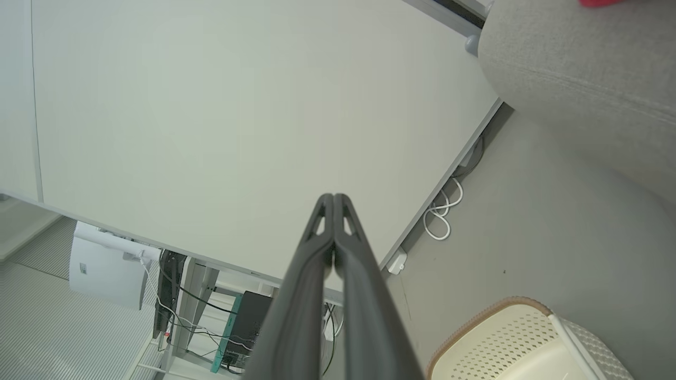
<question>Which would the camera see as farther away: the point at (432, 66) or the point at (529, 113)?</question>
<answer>point at (432, 66)</answer>
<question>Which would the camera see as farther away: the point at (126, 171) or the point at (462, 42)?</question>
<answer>point at (126, 171)</answer>
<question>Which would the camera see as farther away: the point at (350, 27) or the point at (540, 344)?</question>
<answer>point at (350, 27)</answer>
